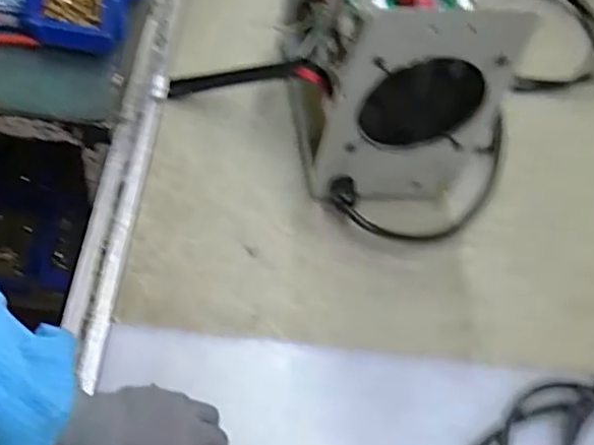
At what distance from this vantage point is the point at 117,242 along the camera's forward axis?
0.613m

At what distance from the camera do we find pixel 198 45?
90.1cm

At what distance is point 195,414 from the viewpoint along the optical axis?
1.517 ft

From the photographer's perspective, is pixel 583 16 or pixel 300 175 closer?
pixel 300 175

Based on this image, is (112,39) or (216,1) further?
(216,1)

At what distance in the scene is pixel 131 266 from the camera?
59.2 centimetres

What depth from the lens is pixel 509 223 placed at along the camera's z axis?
68.1 cm

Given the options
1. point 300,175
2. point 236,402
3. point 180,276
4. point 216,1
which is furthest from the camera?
point 216,1

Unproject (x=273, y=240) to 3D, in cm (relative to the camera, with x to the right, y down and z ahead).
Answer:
(-2.5, 1.8, 63.1)

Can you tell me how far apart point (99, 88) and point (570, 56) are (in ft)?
2.024

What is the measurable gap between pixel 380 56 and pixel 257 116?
0.762ft

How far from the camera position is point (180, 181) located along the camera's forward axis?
661mm

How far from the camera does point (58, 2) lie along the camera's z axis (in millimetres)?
720

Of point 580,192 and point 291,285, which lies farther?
point 580,192

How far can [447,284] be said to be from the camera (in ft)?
2.071

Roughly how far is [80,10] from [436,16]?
44.5cm

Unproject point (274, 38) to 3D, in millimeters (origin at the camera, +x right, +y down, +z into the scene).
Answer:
(-31, -235, 801)

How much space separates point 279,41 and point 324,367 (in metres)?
0.437

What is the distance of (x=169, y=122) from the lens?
720mm

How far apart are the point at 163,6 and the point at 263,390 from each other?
1.897 feet

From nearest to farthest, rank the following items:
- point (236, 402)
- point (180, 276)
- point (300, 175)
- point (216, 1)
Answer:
point (236, 402), point (180, 276), point (300, 175), point (216, 1)

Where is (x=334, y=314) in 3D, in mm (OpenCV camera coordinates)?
(33, 86, 594)

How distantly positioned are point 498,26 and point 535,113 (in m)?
0.320
